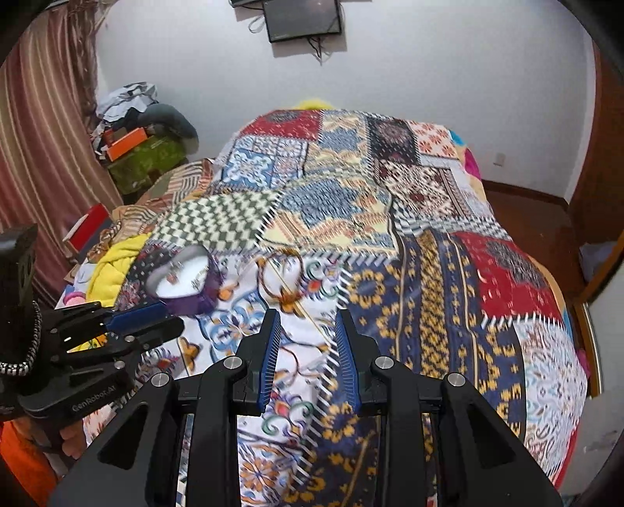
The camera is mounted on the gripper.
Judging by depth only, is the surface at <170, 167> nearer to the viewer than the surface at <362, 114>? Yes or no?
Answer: No.
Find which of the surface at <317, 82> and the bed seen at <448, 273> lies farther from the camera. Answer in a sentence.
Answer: The surface at <317, 82> is farther.
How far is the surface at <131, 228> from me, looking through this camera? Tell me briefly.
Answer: 725 mm.
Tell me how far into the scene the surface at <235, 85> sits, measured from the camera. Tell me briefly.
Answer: About 1179 mm.
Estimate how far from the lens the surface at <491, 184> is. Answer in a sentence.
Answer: It's about 1277 mm away.
